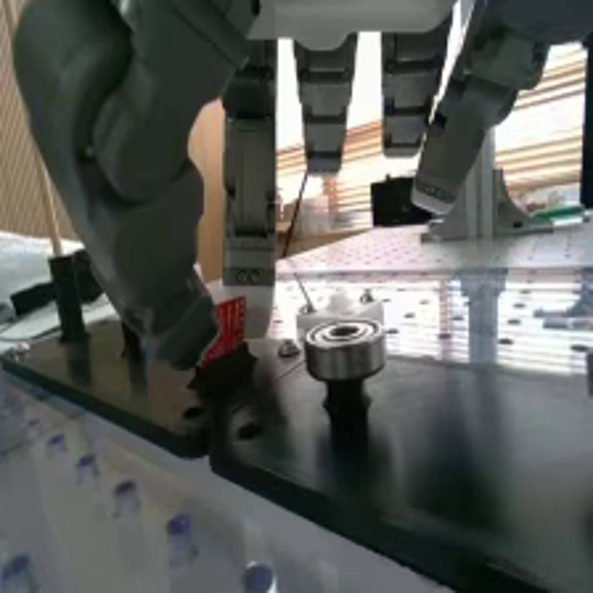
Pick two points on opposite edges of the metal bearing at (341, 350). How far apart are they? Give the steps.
True size ≈ 2.2 cm
Edge pixels: (305, 350), (385, 350)
Size in pixels = 385 − 305 = 80 px
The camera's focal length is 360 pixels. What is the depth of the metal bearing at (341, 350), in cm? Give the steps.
Depth = focal length × true size ÷ size in pixels = 360 × 2.2 ÷ 80 = 9.9 cm
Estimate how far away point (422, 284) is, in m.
0.265
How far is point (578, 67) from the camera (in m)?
2.011
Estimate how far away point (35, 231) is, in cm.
213.6
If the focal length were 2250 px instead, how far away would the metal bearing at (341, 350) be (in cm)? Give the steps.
Depth = focal length × true size ÷ size in pixels = 2250 × 2.2 ÷ 80 = 61.9 cm
